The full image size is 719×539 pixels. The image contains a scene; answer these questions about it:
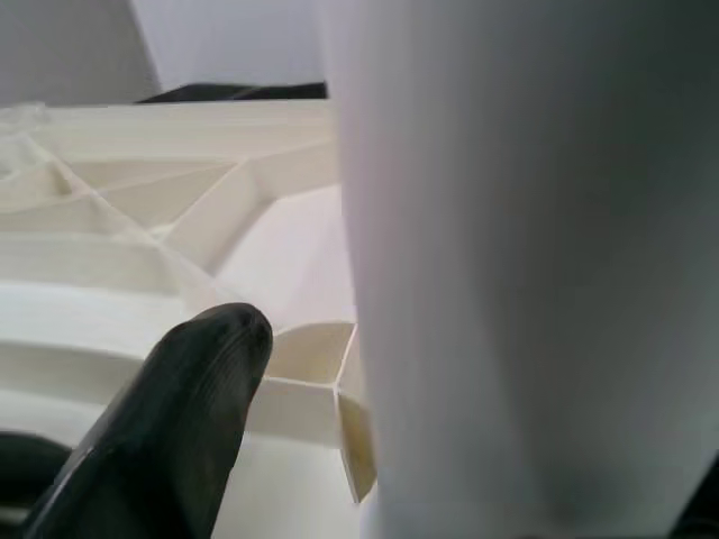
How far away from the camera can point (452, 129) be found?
0.231 ft

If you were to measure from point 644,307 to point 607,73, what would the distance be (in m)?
0.037

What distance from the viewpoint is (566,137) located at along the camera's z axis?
74 mm

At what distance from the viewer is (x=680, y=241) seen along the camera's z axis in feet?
0.235

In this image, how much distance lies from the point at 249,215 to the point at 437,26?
224 mm

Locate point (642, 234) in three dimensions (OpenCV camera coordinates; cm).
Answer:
(4.5, -0.5, 7.2)

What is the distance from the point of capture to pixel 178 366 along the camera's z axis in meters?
0.068

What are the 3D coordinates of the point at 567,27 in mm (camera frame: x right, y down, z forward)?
(32, -37, 70)

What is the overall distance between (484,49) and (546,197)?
30mm

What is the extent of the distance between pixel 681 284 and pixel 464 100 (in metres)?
0.046

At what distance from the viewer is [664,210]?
2.75 inches

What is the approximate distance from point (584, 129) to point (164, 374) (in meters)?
0.075

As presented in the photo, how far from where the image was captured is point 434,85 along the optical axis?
7.4 centimetres

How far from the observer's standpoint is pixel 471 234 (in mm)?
78

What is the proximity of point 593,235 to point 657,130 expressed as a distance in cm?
1.8

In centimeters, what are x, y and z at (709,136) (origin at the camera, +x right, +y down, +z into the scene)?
(5.4, -2.0, 7.0)

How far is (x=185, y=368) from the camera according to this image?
0.068 metres

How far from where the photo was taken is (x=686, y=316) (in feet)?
0.241
